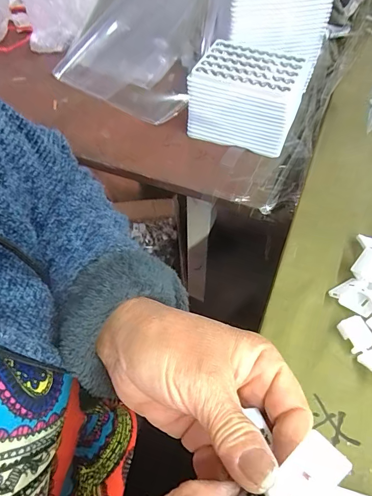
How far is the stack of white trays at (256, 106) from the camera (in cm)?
46.9
